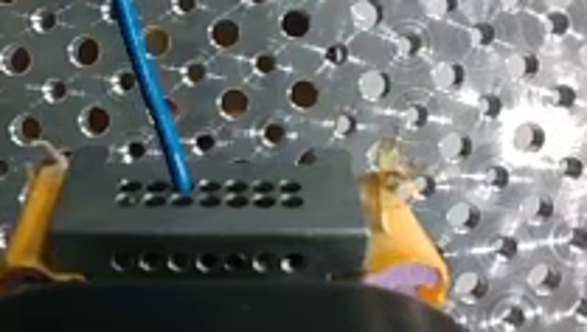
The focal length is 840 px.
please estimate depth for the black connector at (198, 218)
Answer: Looks like 11.2 centimeters.
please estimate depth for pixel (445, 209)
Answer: Looks like 24.6 centimeters.
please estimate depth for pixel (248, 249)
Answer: Looks like 11.0 centimeters.
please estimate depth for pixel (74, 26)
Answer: Looks like 23.3 centimeters.
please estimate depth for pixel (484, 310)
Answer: Looks like 24.9 centimeters.
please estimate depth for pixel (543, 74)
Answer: Looks like 24.4 centimeters.
